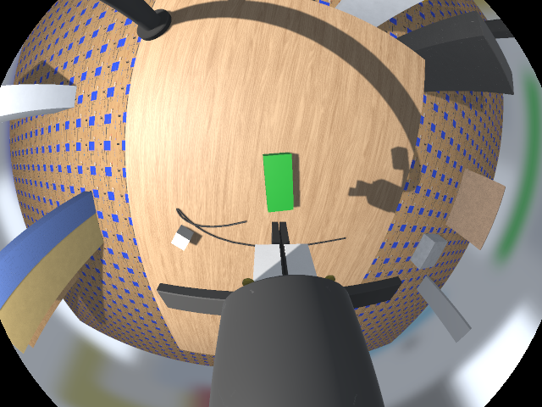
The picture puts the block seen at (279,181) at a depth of 38.5 centimetres.
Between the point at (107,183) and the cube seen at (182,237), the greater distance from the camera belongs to the point at (107,183).
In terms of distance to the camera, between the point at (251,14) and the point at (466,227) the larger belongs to the point at (466,227).
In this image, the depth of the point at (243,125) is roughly 36.0 centimetres.
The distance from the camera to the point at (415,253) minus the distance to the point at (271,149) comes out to 144.3 centimetres.
